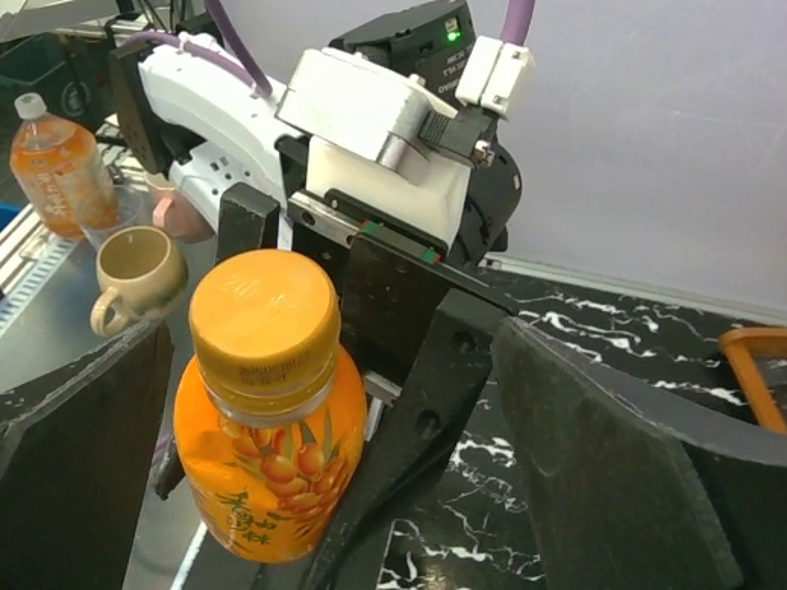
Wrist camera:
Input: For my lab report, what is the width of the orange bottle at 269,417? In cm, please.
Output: 6.0 cm
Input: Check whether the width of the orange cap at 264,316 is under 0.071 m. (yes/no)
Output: yes
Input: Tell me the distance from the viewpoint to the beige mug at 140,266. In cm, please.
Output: 70.1 cm
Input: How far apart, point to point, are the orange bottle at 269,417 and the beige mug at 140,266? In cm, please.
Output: 58.1 cm
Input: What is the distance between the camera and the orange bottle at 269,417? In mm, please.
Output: 160 mm
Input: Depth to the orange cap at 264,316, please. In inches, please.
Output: 5.9 in
